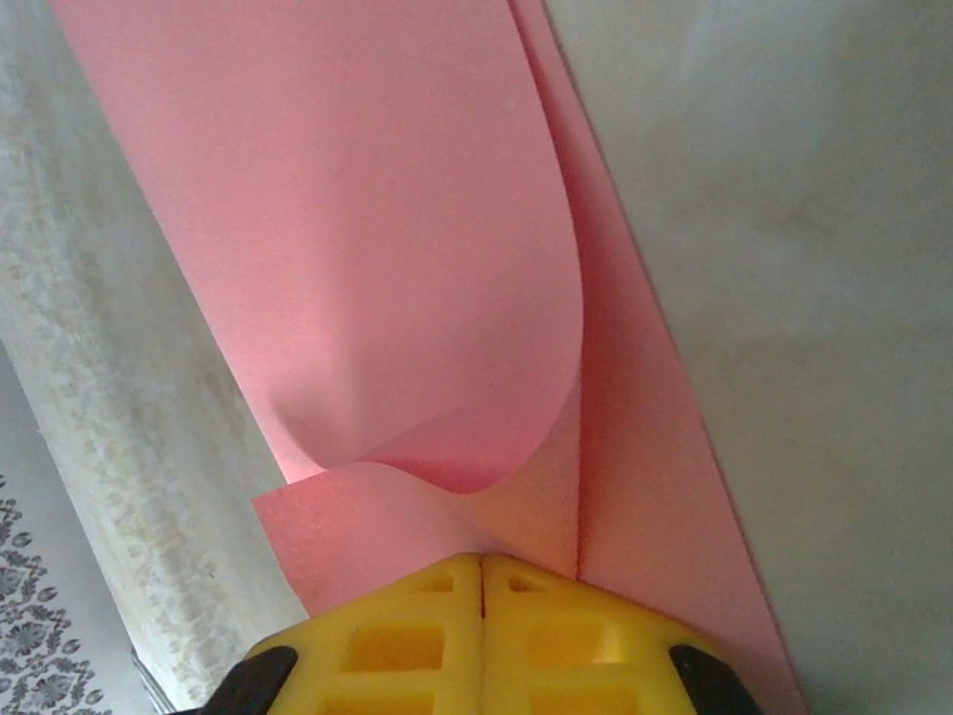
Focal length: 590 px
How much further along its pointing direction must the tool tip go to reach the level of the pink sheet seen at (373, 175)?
1.7 cm.
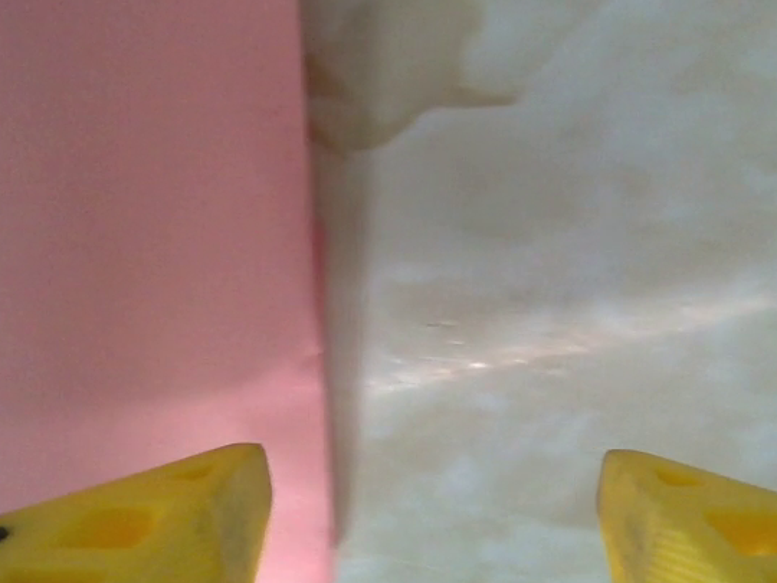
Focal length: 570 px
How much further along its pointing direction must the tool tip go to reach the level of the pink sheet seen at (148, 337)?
3.7 cm.
